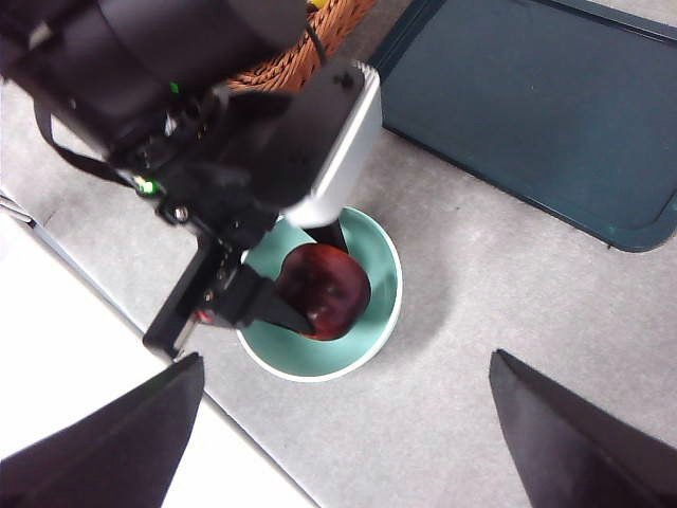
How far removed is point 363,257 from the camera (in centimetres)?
34.6

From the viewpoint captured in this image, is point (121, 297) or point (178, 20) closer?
point (178, 20)

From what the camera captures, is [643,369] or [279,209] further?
[643,369]

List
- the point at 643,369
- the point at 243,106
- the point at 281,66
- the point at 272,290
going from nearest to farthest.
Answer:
the point at 243,106
the point at 272,290
the point at 643,369
the point at 281,66

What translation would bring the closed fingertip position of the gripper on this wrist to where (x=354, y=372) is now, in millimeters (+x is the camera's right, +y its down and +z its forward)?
(5, 56, 219)

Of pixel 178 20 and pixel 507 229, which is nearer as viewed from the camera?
pixel 178 20

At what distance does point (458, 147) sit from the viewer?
36.8 centimetres

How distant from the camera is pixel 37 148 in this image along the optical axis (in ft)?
1.70

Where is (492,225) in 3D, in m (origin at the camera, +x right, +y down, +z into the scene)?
(0.105, -0.019, 0.344)

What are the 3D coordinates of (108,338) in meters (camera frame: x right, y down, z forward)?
(-0.206, 0.074, 0.413)

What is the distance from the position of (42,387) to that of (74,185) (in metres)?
0.20

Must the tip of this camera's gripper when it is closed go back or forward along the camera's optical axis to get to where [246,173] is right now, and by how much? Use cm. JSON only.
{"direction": "forward", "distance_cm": 5.5}

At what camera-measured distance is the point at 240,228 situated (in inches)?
8.59

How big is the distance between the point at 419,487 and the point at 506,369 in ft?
0.76

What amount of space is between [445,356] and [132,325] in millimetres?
268

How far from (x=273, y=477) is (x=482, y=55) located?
0.36 metres

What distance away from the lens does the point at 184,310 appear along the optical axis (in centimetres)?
22.0

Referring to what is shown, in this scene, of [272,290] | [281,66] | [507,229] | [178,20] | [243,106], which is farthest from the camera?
[281,66]

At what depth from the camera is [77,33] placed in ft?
0.47

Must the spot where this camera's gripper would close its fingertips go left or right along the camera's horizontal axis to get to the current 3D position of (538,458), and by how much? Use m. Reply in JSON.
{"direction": "right", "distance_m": 0.038}

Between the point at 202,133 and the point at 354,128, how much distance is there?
0.194ft

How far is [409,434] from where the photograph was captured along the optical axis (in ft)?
1.04

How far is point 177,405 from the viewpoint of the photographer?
0.344 feet

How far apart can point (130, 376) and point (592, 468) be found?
0.39 metres

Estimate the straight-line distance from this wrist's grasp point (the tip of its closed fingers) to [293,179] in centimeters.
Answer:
7.5

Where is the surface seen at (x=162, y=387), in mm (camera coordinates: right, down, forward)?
(-39, 28, 100)

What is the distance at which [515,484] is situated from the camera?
29.2cm
